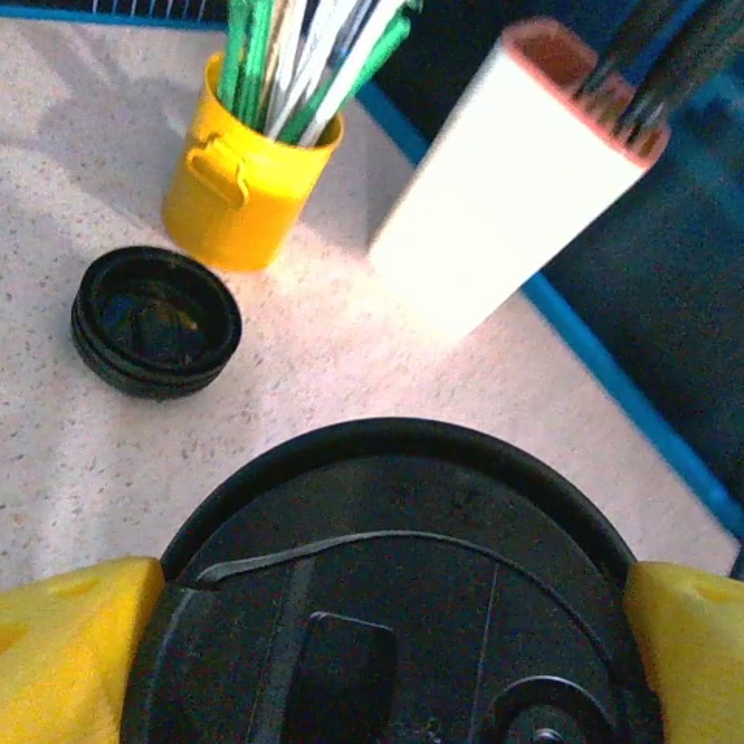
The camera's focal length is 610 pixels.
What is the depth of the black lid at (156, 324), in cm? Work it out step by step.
True size ~ 8.7 cm
Edge pixels: (76, 295), (233, 352)
Apparent size = sqrt((233 - 76)**2 + (352 - 295)**2) = 167 px
Depth = focal length * true size / apparent size = 610 * 8.7 / 167 = 31.8 cm
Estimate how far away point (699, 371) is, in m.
0.587
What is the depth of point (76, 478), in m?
0.305
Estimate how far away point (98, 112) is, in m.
0.457
